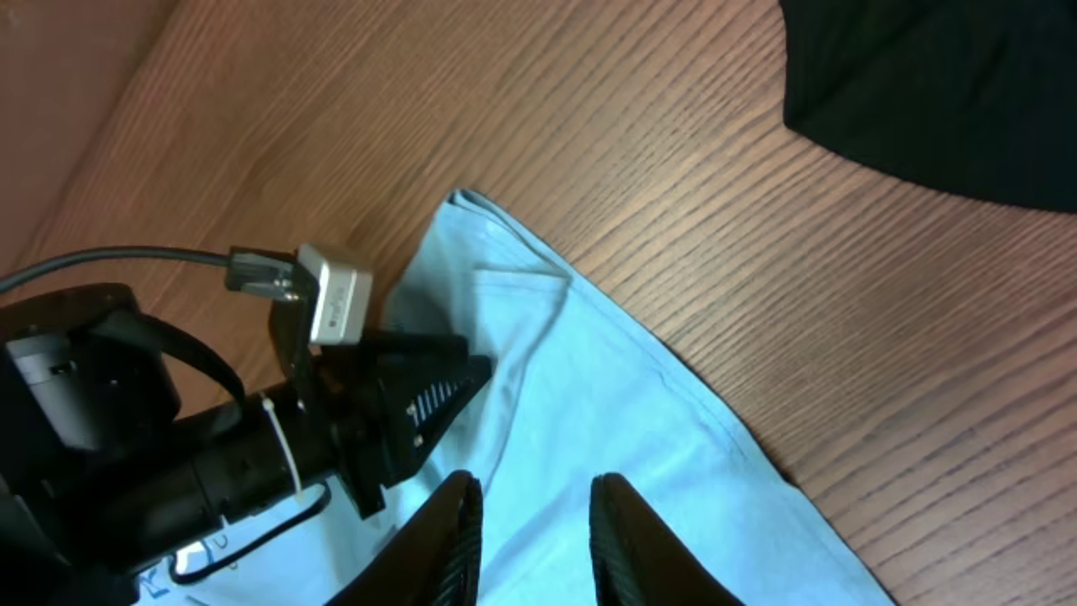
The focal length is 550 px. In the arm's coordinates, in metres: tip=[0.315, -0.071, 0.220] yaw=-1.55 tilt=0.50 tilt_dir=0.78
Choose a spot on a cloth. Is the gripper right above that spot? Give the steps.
Cloth: pixel (593, 406)
Going straight down, the gripper lands at: (677, 336)
Error right in the image ≈ -0.049 m
Error up in the image ≈ -0.045 m
Image right, in the arm's axes = (cos(yaw), sin(yaw)) = (cos(-1.55), sin(-1.55)) = (0.021, -1.000)
Image up, in the arm's axes = (-sin(yaw), cos(yaw)) = (1.000, 0.021)
Move = error right × image right + error up × image up = -0.049 × (0.021, -1.000) + (-0.045) × (1.000, 0.021) = (-0.046, 0.048) m
Target = tip + move = (0.315, -0.071) + (-0.046, 0.048) = (0.269, -0.023) m
Length of the move = √((-0.046)² + 0.048²) = 0.066 m
Lined up (within 0.02 m)? 0.066 ≥ 0.02, so no
